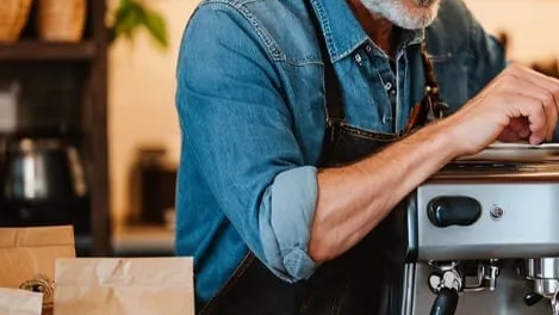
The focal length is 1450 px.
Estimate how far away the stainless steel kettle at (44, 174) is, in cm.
351.0
